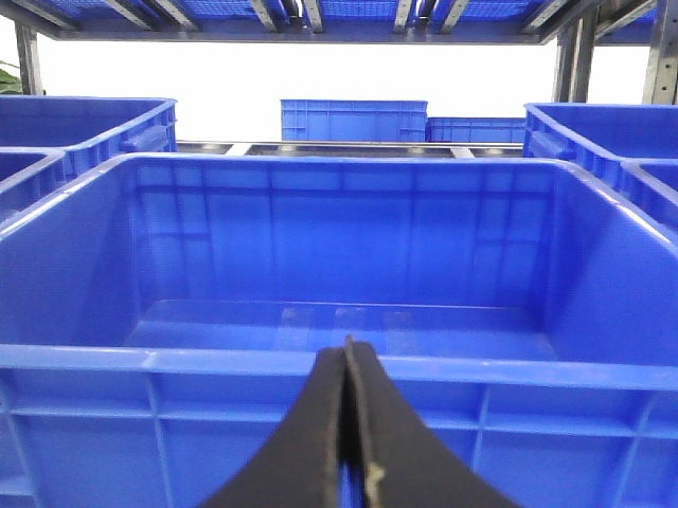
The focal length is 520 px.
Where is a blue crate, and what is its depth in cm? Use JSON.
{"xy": [309, 121], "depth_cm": 154.7}
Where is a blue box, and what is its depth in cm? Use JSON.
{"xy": [443, 129], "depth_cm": 189.5}
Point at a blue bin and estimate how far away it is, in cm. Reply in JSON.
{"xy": [175, 286], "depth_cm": 55.5}
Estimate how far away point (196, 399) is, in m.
0.225
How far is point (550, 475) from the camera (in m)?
0.231
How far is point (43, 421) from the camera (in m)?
0.230
